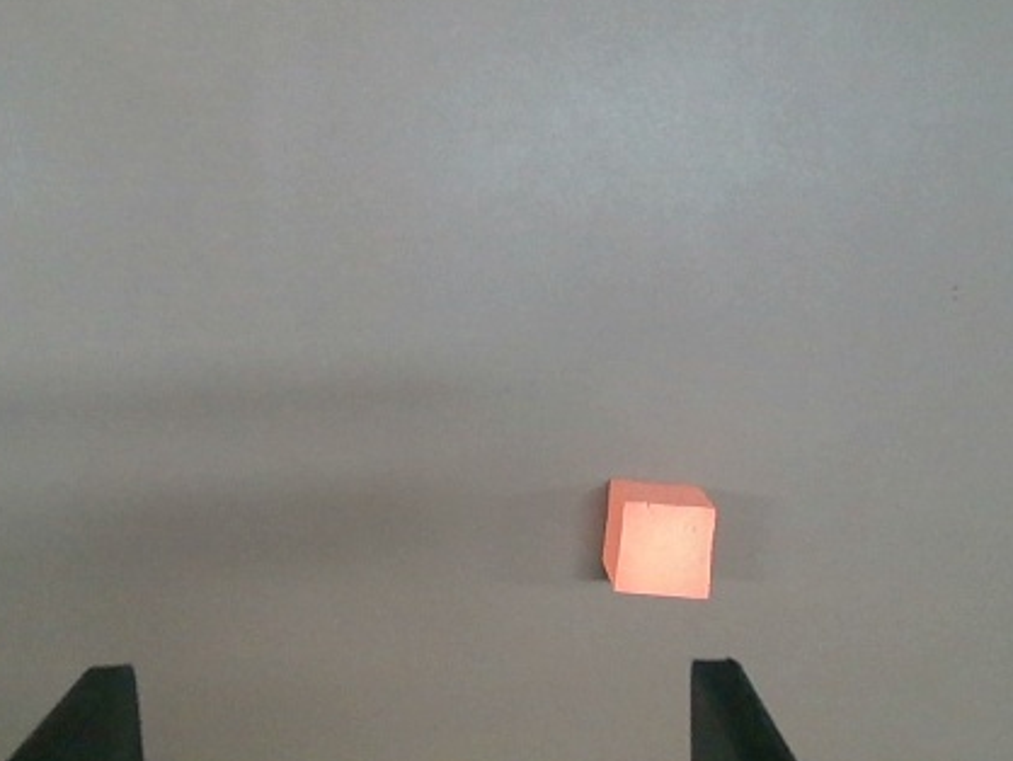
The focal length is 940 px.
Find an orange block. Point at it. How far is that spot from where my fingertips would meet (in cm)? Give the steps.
Where the fingertips would meet: at (416, 677), depth ≈ 16.4 cm
Orange block: at (657, 548), depth ≈ 61.2 cm
Forward = object depth - fingertip depth = 61.2 - 16.4 = 44.8 cm
Right of the fingertips ≈ 12.8 cm
Down from the fingertips ≈ 7.9 cm
Distance = √(forward² + right² + down²) = √(44.8² + 12.8² + 7.9²) = 47.3 cm
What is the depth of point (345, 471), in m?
0.655
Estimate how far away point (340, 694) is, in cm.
67.4
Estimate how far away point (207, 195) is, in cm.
63.2
